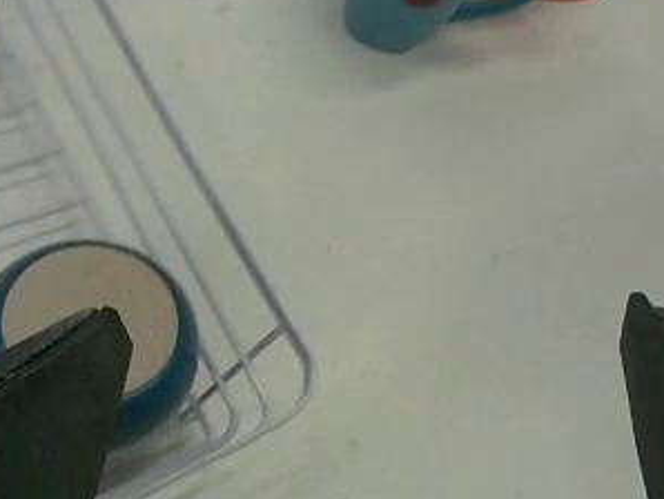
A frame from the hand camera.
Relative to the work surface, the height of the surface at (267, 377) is 0 mm.
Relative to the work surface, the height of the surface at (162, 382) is 87 mm.
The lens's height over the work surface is 408 mm.
